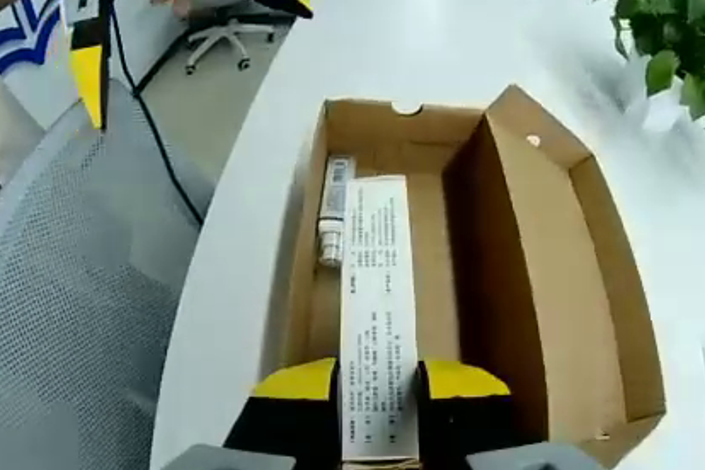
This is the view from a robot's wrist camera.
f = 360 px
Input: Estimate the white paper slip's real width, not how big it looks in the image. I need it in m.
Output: Roughly 0.027 m
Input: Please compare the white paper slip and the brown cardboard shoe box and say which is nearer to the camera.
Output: The white paper slip
